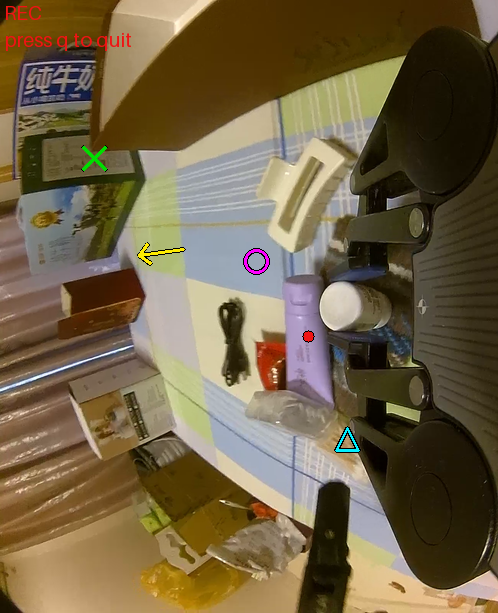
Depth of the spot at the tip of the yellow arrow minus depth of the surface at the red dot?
0.258 m
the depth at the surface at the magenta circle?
0.269 m
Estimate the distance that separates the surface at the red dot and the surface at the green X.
0.401 m
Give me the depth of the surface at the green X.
0.334 m
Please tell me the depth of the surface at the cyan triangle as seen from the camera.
0.223 m
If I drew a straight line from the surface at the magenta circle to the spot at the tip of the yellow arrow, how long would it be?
0.288 m
